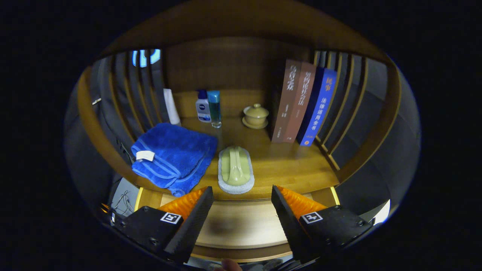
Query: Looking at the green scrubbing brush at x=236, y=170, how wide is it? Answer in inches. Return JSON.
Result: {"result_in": 2.8}
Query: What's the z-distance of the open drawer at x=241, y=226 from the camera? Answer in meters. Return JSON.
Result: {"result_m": 0.253}
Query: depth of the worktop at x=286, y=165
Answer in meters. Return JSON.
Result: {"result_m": 0.293}
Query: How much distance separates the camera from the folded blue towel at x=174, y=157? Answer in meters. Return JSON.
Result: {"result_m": 0.222}
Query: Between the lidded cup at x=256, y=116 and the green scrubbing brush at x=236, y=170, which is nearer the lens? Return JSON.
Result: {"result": "green scrubbing brush"}
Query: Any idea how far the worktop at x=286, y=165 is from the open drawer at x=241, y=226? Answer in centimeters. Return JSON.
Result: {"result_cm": 22.4}
